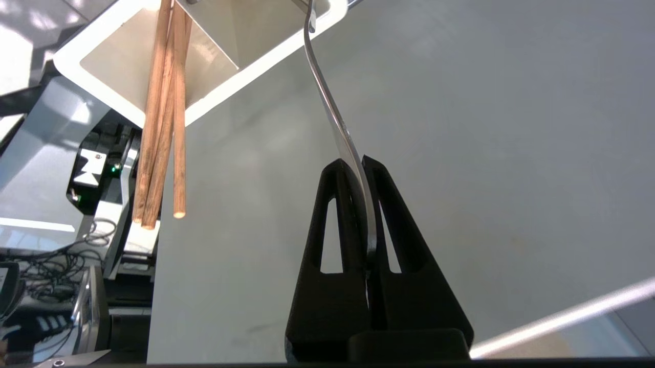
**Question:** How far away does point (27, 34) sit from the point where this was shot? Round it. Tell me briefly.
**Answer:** The camera's distance to point (27, 34) comes out to 25 inches.

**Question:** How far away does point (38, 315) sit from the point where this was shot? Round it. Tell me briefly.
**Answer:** The camera's distance to point (38, 315) comes out to 47 inches.

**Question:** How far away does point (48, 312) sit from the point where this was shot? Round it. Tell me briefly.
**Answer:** The camera's distance to point (48, 312) comes out to 47 inches.

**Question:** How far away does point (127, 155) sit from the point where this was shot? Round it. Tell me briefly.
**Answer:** The camera's distance to point (127, 155) comes out to 27 inches.

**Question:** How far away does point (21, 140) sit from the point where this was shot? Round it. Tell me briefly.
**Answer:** The camera's distance to point (21, 140) comes out to 23 inches.

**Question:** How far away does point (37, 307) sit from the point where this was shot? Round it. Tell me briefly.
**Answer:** The camera's distance to point (37, 307) comes out to 46 inches.

